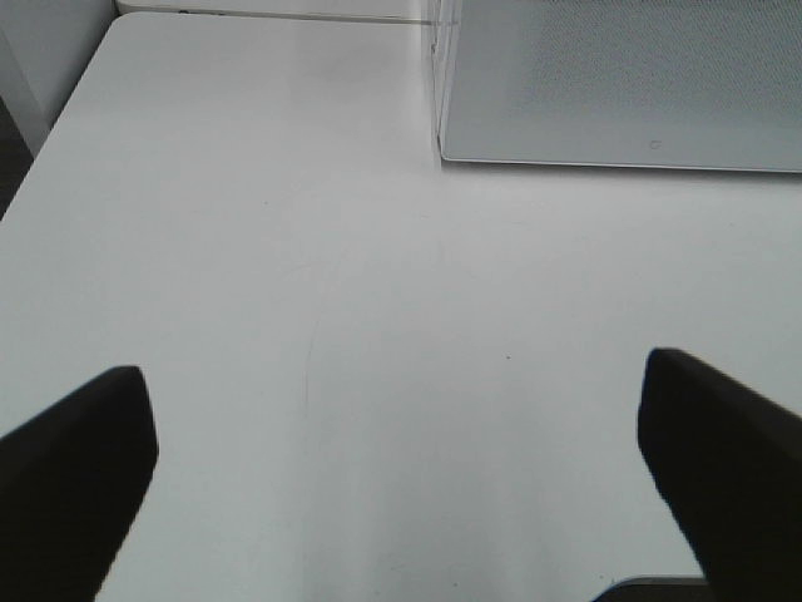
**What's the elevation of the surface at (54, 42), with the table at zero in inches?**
around 1.5 inches

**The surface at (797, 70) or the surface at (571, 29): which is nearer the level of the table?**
the surface at (797, 70)

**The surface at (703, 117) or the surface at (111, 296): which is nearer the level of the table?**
the surface at (111, 296)

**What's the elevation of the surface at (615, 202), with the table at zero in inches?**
around 0.0 inches

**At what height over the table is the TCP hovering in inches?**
around 9.7 inches

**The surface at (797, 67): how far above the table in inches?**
around 4.7 inches

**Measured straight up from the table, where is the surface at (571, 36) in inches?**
around 5.3 inches

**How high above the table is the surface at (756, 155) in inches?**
around 1.4 inches

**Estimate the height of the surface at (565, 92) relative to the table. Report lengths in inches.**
around 3.5 inches

